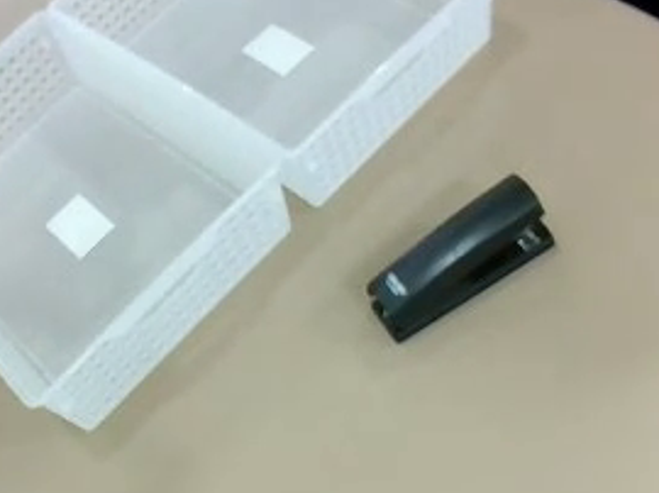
Question: How long is the black stapler from one end to the other?
A. 217 mm B. 116 mm
Answer: B

Question: Estimate the distance between the camera and the black stapler.
A. 493 mm B. 115 mm C. 56 mm D. 238 mm
Answer: A

